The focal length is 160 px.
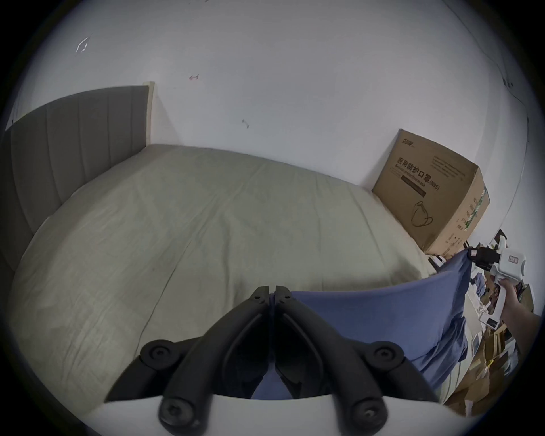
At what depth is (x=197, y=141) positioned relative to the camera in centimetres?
79.1

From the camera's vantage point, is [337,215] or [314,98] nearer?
[337,215]

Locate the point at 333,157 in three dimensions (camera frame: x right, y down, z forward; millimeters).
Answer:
(366, -374, 890)

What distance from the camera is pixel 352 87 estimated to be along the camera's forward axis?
623 mm

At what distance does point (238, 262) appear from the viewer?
294mm

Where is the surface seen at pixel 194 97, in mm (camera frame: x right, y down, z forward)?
(-418, -648, 635)

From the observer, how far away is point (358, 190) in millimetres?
887

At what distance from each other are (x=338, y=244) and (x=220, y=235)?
0.304m

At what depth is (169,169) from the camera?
1.682 feet

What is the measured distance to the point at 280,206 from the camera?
0.489 meters

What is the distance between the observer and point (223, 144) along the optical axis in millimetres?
821

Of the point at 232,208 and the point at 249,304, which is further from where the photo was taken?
the point at 232,208

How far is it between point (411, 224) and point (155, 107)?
1568 mm

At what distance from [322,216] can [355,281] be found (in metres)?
0.243

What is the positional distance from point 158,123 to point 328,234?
3.478 feet

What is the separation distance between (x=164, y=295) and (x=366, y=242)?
1.762ft

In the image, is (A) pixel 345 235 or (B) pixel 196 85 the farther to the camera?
(B) pixel 196 85

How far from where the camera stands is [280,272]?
0.301 m

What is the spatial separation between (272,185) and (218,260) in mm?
379

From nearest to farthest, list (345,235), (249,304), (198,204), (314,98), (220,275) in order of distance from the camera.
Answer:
1. (249,304)
2. (220,275)
3. (198,204)
4. (345,235)
5. (314,98)

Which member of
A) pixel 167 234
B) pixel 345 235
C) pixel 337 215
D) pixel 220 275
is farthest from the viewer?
pixel 337 215

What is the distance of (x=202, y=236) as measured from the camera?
1.046ft

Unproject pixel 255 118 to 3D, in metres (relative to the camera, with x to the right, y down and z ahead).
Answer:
(-0.091, -0.528, 0.745)
